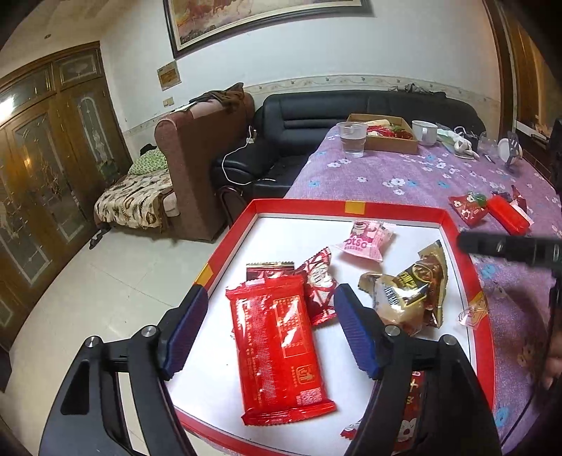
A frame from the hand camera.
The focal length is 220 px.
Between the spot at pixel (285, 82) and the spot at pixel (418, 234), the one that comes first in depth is the spot at pixel (418, 234).
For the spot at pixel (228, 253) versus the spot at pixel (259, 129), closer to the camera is the spot at pixel (228, 253).
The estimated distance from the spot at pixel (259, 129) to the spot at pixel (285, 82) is 0.52 m.
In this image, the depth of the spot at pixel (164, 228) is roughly 1.51 m.
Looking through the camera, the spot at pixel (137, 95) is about 1.99 m away.
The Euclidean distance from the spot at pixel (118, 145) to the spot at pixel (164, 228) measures 1.98 m.
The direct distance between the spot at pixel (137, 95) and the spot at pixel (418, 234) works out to 3.09 m.
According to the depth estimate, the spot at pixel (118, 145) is 2.35 m from the camera.
